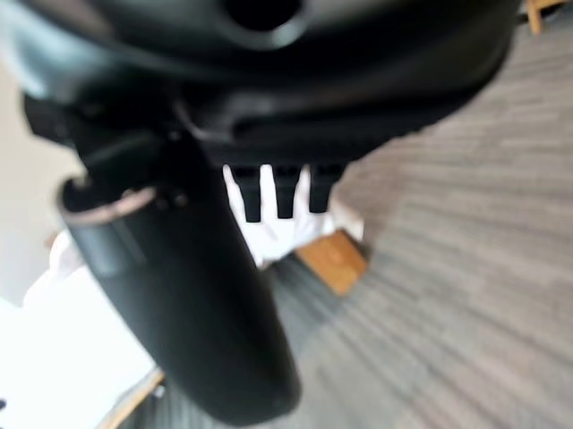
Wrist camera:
Prompt: Is the distance from the camera to the spot at <243, 357> smaller than the distance from the camera to the spot at <466, 338>? Return a boolean.
Response: True

Prompt: Need to know how much deeper the spot at <20, 392> is than the spot at <182, 322>. Tell me briefly.
Response: How much farther the spot at <20, 392> is than the spot at <182, 322> from the camera: 59cm.

Prompt: Please report the distance between the lens and the spot at <150, 135>. Tell me briefly.
Response: The range from the camera to the spot at <150, 135> is 6cm.

